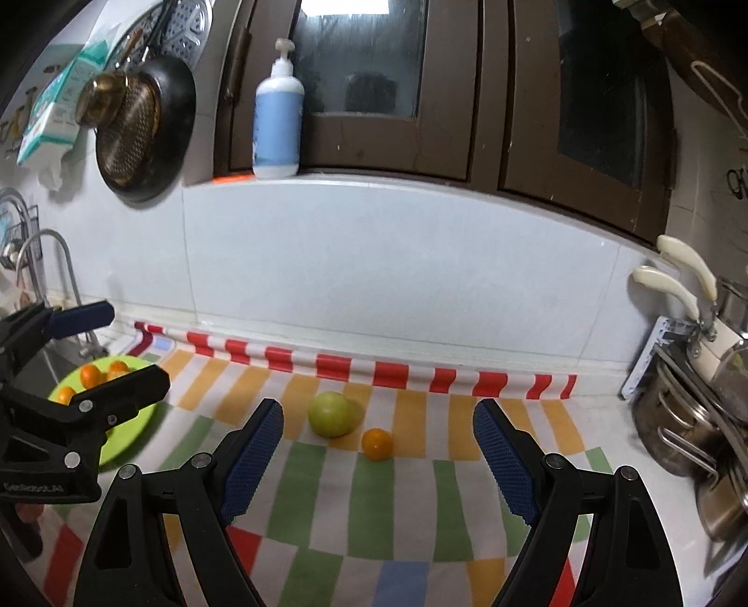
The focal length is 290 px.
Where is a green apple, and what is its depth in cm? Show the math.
Pixel: (333, 413)
Endpoints: (324, 392), (335, 437)
Size in the image = √((335 − 324)² + (437 − 392)²) = 46 px
Physical size ≈ 4.8 cm
Depth = focal length × physical size ÷ size in the image = 290 × 4.8 ÷ 46 = 30.3 cm
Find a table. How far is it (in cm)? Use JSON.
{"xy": [401, 504], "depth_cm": 22.6}
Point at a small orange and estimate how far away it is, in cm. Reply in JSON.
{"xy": [376, 444], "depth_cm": 26.2}
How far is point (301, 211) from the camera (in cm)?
30.0
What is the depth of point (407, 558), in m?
0.18
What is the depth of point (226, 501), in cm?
6.0
